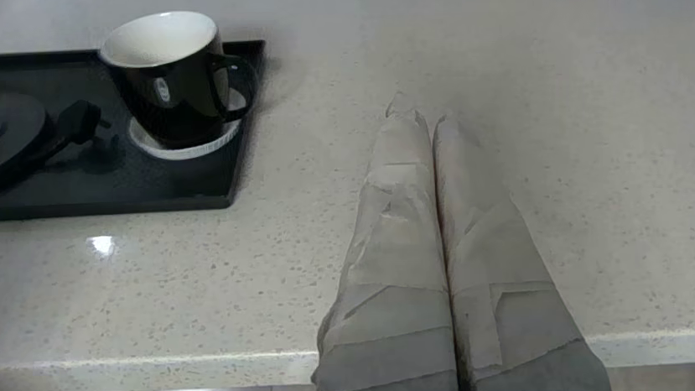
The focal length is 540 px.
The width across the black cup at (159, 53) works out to 90 mm.
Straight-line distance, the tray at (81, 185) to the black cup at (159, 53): 121 mm.
